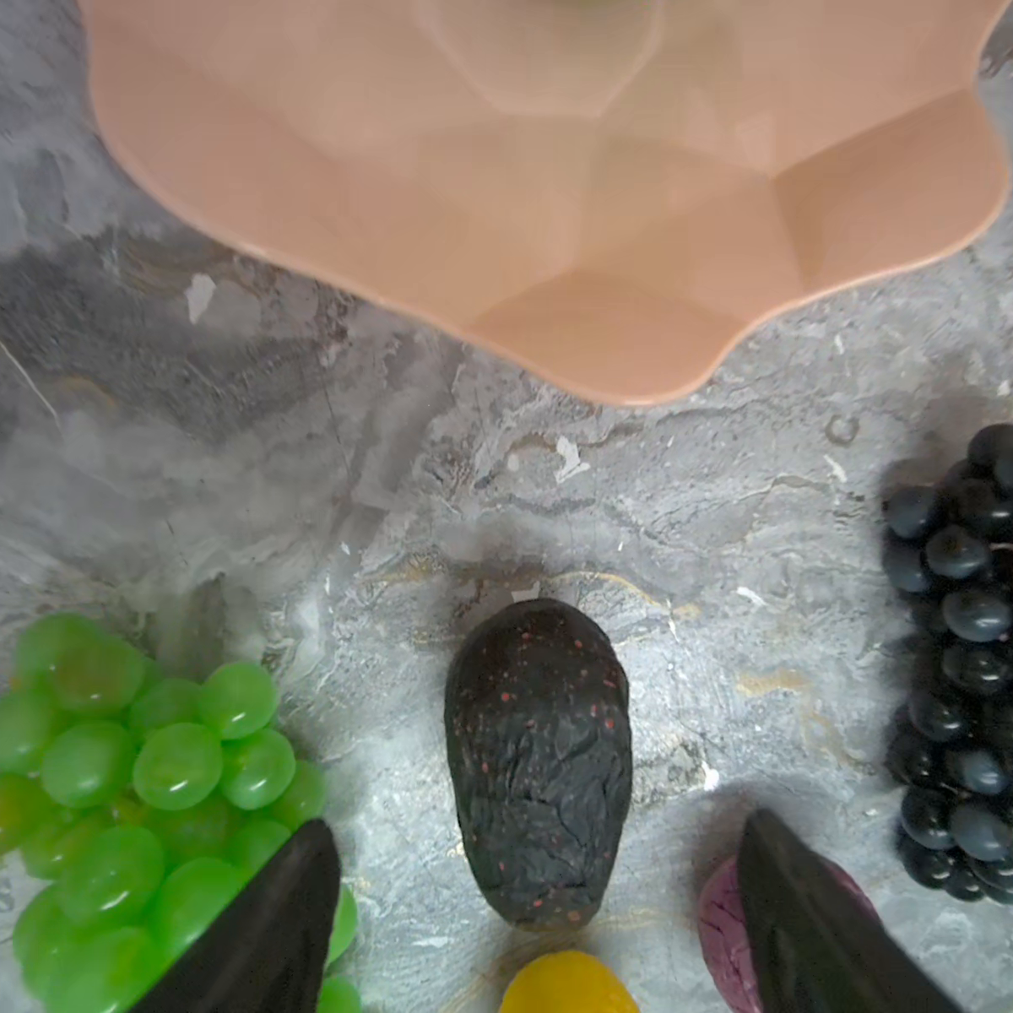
What width must the gripper clear to close on the dark avocado at (x=539, y=729)?
Probably around 4.8 centimetres.

Estimate depth: the dark avocado at (x=539, y=729).
Depth: 14.1 centimetres.

